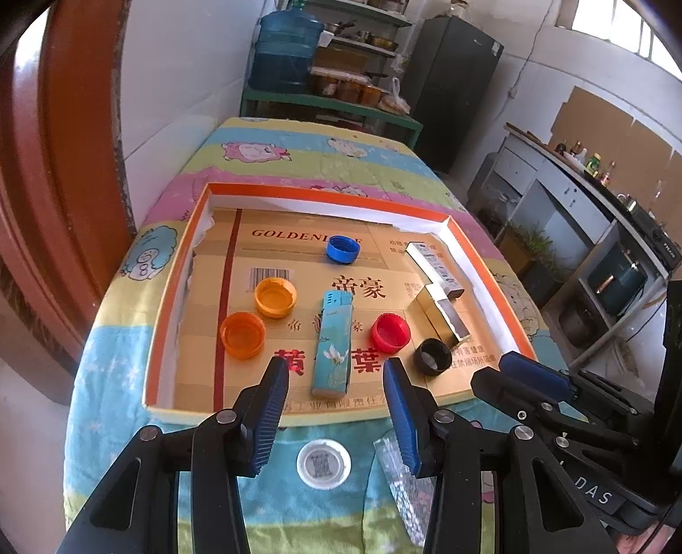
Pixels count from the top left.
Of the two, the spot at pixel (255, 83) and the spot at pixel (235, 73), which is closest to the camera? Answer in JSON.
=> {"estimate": "spot at pixel (235, 73)"}
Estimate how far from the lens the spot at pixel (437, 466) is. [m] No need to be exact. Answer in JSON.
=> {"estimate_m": 0.06}
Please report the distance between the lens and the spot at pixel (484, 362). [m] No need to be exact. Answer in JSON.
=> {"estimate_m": 0.22}
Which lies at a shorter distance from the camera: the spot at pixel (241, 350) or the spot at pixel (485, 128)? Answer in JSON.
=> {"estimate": "spot at pixel (241, 350)"}
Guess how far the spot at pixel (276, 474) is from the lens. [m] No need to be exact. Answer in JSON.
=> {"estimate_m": 0.12}
